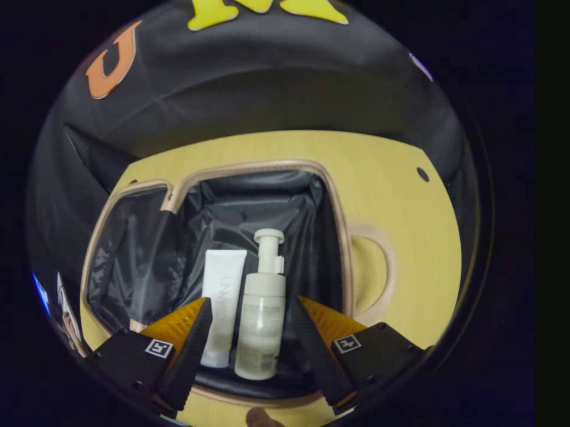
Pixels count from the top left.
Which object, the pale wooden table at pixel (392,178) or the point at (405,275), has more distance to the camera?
The pale wooden table at pixel (392,178).

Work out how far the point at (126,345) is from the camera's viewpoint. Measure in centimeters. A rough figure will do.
5 cm.

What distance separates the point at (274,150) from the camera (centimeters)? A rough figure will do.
44 cm.

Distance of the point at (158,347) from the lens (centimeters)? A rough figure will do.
5 cm.

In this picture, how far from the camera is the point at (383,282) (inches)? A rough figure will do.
10 in.

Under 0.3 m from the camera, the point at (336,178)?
No.

